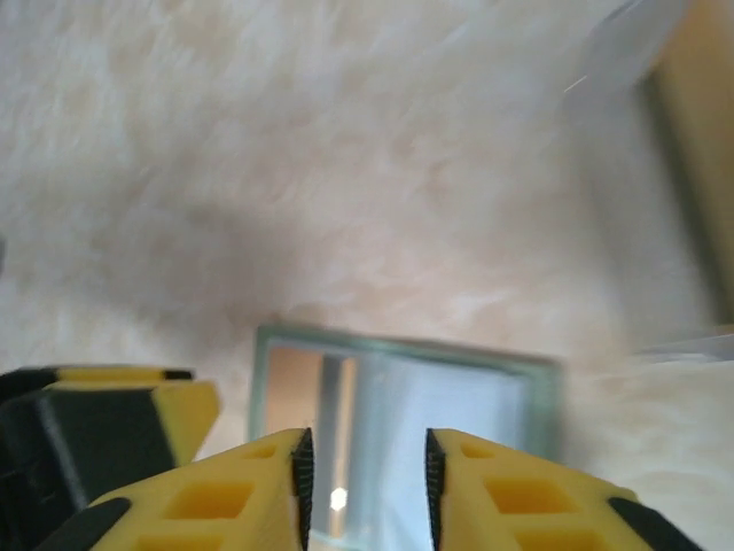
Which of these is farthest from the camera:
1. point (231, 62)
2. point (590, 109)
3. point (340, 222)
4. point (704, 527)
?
point (231, 62)

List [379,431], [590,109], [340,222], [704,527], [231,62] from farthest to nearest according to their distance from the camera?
[231,62]
[340,222]
[379,431]
[590,109]
[704,527]

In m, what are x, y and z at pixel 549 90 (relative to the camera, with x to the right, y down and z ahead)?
(0.075, -0.079, 0.185)

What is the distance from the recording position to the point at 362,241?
230mm

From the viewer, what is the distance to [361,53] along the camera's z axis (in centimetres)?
23.8

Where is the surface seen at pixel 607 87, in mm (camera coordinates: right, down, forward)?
(93, -75, 173)

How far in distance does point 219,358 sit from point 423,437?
14.5 cm

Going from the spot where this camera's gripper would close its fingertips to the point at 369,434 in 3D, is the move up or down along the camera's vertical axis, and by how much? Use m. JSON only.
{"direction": "down", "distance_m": 0.036}

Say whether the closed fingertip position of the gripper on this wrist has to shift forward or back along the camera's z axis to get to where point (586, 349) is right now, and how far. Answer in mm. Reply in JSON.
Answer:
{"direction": "forward", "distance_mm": 78}

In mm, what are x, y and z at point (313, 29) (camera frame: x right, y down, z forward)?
(-31, -144, 257)

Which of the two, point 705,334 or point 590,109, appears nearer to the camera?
point 705,334

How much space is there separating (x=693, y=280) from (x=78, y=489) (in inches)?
8.78

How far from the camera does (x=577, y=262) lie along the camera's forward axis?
175 mm

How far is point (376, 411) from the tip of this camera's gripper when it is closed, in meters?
0.117

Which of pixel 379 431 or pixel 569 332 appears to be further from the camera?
pixel 379 431

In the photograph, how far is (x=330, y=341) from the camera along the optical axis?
233 mm

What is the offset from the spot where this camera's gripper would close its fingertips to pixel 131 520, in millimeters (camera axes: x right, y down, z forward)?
(-32, -4, -34)

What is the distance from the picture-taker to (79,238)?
1.262 ft

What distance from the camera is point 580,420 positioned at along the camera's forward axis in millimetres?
171

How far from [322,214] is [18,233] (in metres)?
0.389

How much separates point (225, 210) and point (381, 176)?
11.5 centimetres

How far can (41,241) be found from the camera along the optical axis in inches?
16.64

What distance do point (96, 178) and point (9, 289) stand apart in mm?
184

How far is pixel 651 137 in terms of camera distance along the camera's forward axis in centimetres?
16.4

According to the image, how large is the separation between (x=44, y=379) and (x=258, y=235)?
0.418 feet

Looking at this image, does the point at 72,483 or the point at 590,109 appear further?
the point at 590,109

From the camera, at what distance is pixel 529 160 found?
0.616ft
